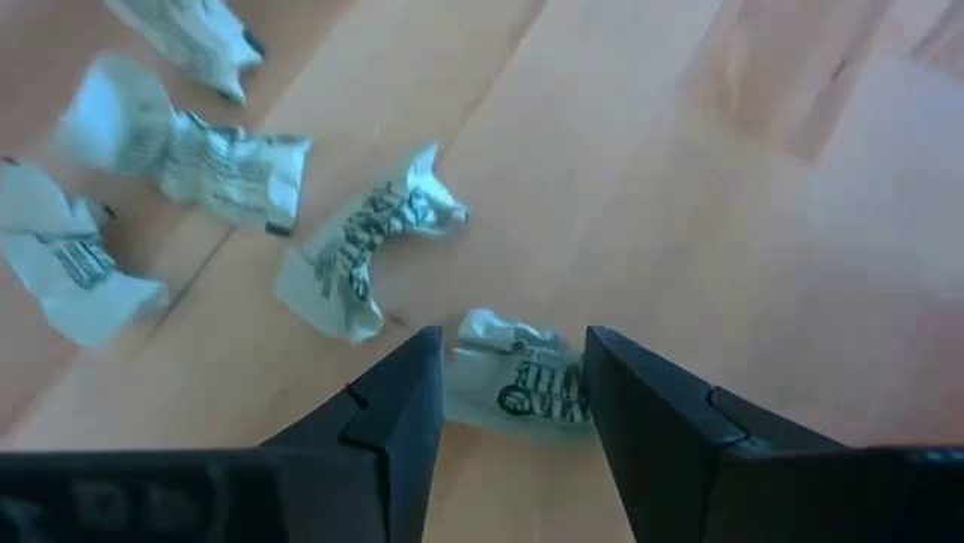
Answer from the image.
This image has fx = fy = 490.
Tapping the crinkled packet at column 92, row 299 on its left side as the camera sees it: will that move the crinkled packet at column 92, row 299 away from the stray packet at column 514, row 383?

no

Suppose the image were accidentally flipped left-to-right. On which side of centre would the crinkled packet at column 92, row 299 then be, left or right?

right

